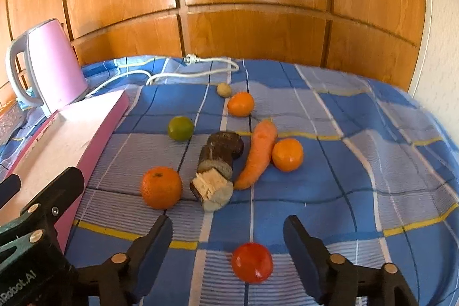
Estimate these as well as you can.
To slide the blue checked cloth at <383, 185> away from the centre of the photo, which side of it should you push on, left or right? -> Left
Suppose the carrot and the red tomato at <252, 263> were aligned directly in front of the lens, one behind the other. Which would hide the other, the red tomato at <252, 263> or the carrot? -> The red tomato
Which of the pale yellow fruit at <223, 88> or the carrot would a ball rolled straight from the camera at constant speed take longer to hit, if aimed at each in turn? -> The pale yellow fruit
